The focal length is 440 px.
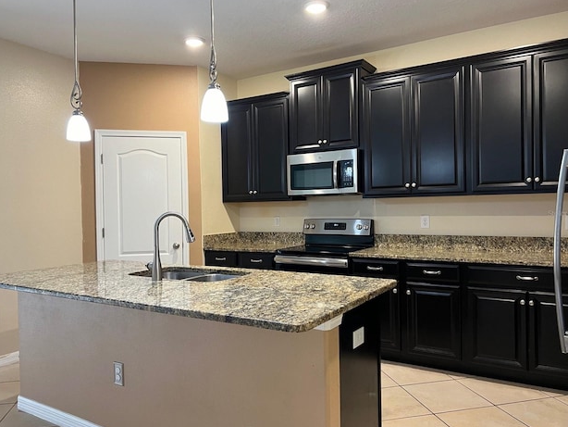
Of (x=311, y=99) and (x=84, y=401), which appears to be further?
(x=311, y=99)

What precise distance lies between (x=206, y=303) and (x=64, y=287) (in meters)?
0.88

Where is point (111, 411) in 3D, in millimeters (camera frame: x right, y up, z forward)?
(-922, -1059, 2345)

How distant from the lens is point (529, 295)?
9.48ft

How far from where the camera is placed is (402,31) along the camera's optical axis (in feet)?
11.6

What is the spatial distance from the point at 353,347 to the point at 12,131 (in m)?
3.32

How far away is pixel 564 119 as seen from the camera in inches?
116

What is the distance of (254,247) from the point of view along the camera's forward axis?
4.22 meters

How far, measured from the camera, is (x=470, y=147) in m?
3.28

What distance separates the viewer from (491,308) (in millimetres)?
3027

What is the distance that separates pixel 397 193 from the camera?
3.62 metres

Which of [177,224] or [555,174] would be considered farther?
[177,224]

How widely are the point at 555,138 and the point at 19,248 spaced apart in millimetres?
4211

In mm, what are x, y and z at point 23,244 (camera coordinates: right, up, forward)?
(-2199, -258, 3708)

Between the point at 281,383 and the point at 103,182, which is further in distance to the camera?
the point at 103,182

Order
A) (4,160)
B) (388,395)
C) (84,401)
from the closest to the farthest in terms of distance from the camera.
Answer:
(84,401)
(388,395)
(4,160)

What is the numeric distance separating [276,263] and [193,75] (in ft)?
6.64

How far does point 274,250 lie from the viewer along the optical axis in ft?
13.2

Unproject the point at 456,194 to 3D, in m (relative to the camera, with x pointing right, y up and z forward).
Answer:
(1.33, 0.14, 3.37)

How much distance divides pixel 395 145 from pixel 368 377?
2107 millimetres

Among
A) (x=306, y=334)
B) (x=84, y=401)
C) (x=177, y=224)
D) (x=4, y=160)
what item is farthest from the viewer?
(x=177, y=224)

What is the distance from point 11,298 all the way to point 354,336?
10.2 feet

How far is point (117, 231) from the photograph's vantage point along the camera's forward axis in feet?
13.9
